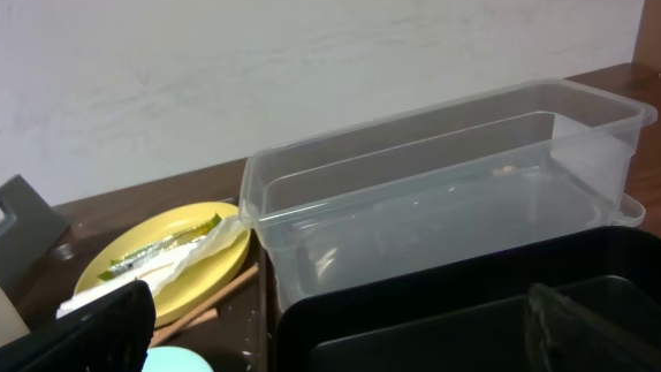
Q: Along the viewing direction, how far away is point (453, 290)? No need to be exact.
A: approximately 276 mm
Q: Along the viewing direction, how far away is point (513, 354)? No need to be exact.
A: approximately 244 mm
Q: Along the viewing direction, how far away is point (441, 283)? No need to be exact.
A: approximately 274 mm
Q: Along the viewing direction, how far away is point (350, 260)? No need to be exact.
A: approximately 296 mm
